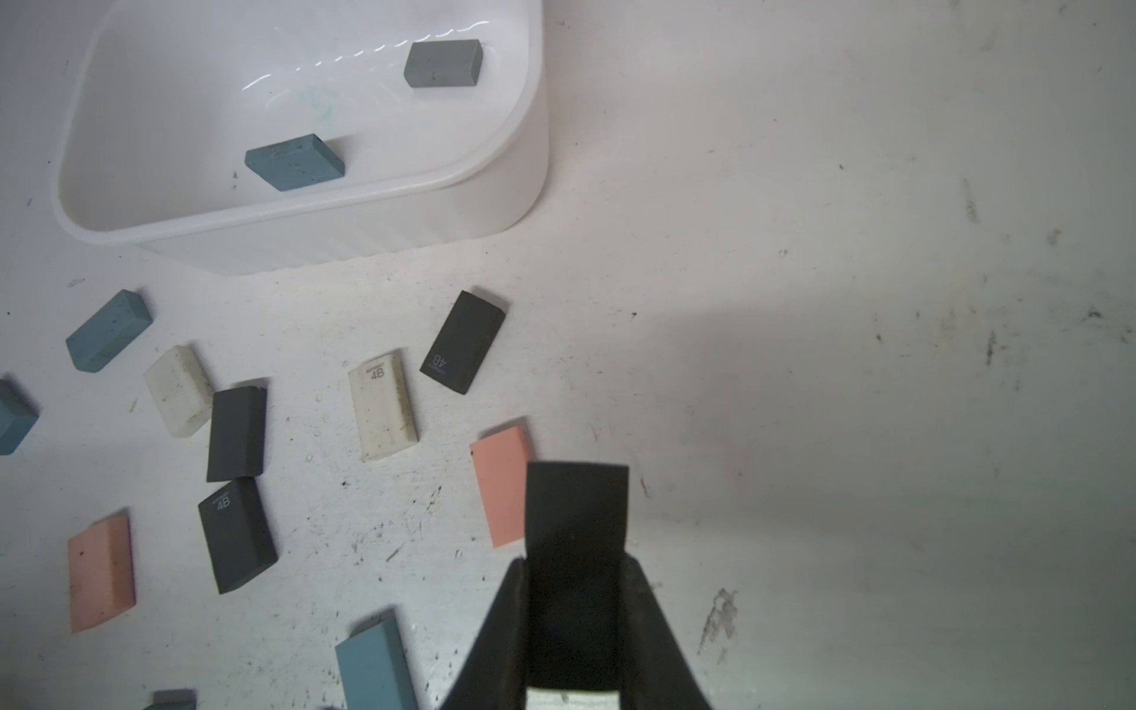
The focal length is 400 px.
Prompt: In the photo, is the blue eraser seen at (x=293, y=164) further right or further left than the black eraser seen at (x=475, y=319)? Answer in JSON.
Response: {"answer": "left"}

Prompt: Is the black eraser seen at (x=475, y=319) too wide to fit between gripper fingers opened all the way to 12 mm? Answer in JSON.
Response: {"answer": true}

Prompt: Is the dark grey eraser seen at (x=444, y=63) more than 54 mm wide from edge to edge? Answer in JSON.
Response: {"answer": false}

Prompt: To put the black eraser seen at (x=475, y=319) at the dark grey eraser seen at (x=444, y=63), which way in the frame must it move? Answer with up or down. Answer in JSON.
Response: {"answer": "up"}

Prompt: To be placed on the black eraser seen at (x=475, y=319), does the teal eraser seen at (x=373, y=659) have to go down or up in the frame? Answer in JSON.
Response: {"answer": "up"}

Prompt: Which direction on screen, down or up, brings the blue eraser seen at (x=293, y=164) to the black eraser seen at (x=475, y=319)? Answer in JSON.
Response: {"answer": "down"}

